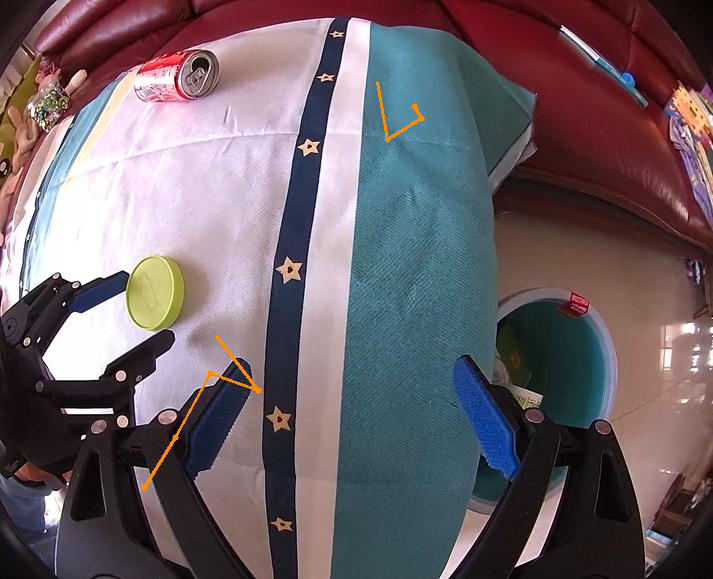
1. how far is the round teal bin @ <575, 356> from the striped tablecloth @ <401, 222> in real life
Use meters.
Going straight from the striped tablecloth @ <401, 222> to the round teal bin @ <575, 356> covers 0.279 metres.
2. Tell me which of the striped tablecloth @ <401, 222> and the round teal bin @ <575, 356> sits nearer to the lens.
Between the striped tablecloth @ <401, 222> and the round teal bin @ <575, 356>, the lens is nearest to the striped tablecloth.
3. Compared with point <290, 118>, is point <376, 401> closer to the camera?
yes
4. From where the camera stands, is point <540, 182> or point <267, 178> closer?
Measured from the camera, the closer of point <540, 182> and point <267, 178> is point <267, 178>.
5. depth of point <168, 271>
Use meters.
Seen from the camera, point <168, 271> lies at a depth of 0.155 metres.
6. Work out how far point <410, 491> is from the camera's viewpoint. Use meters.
From where the picture was taken, point <410, 491> is about 0.135 metres away.
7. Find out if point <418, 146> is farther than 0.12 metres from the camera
yes
